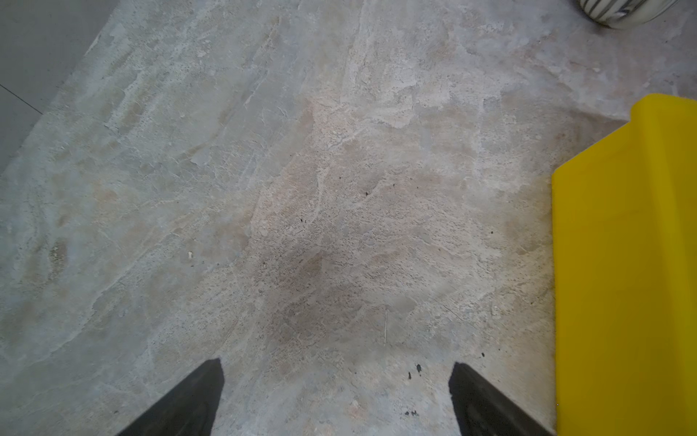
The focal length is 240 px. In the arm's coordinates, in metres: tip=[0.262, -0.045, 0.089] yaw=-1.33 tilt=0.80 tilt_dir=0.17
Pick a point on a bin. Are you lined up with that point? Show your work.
Bin: at (621, 264)
Where the gripper would land if it went straight down: (333, 339)
Gap right in the image ≈ 0.170 m
Gap up in the image ≈ 0.043 m
Image right, in the arm's axes = (cos(yaw), sin(yaw)) = (cos(-1.33), sin(-1.33)) = (0.238, -0.971)
Image up, in the arm's axes = (-sin(yaw), cos(yaw)) = (0.971, 0.238)
Move = gap right · image right + gap up · image up = 0.170 · (0.238, -0.971) + 0.043 · (0.971, 0.238) = (0.082, -0.155) m
New position = tip + move = (0.262, -0.045) + (0.082, -0.155) = (0.344, -0.200) m
Length of the move = √(0.082² + (-0.155)²) = 0.175 m
Lined up (within 0.02 m)? 0.175 ≥ 0.02, so no
